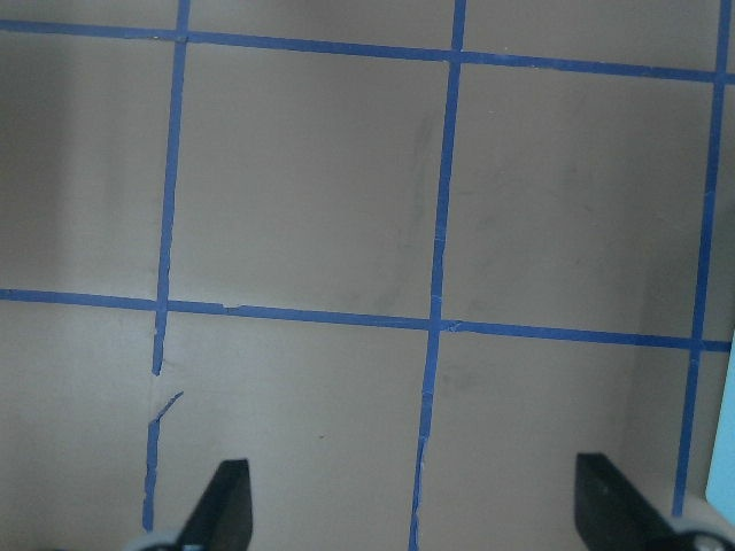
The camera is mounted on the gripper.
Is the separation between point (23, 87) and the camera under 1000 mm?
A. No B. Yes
B
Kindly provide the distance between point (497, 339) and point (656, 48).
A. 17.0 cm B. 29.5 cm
B
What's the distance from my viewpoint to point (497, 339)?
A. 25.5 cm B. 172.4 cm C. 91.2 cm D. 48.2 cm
D
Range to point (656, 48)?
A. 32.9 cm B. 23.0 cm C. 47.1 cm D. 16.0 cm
C
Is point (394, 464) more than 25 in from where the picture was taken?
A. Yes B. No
B
